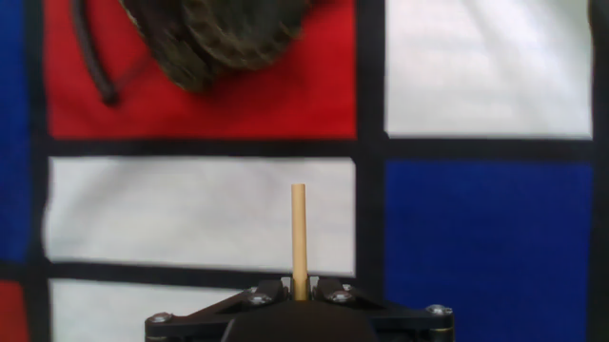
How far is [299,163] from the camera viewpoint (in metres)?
0.293

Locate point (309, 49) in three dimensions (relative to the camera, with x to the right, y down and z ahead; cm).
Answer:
(0.2, -7.8, 28.7)

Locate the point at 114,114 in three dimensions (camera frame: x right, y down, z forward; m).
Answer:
(-0.138, -0.038, 0.308)

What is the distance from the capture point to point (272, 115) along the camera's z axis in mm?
293

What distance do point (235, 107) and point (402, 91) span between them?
113 mm

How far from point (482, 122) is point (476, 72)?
0.105 feet

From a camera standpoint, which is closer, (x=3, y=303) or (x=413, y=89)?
(x=413, y=89)

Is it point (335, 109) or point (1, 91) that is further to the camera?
point (1, 91)

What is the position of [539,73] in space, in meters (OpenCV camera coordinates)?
(0.145, -0.059, 0.271)

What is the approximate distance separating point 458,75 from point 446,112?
0.081ft

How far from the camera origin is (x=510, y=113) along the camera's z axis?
275 millimetres

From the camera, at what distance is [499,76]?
10.81 inches

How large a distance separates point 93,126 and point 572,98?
1.056 ft

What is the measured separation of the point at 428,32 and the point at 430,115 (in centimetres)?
5.3

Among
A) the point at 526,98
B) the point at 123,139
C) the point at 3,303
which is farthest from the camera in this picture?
the point at 3,303

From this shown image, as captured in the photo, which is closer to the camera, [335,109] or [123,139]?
[335,109]

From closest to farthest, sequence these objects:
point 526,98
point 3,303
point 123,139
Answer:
point 526,98 < point 123,139 < point 3,303

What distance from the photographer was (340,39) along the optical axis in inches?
11.18

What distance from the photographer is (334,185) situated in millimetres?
292

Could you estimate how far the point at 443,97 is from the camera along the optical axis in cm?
28.0

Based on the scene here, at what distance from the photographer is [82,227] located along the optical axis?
1.040 feet

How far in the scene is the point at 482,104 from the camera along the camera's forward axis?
277mm
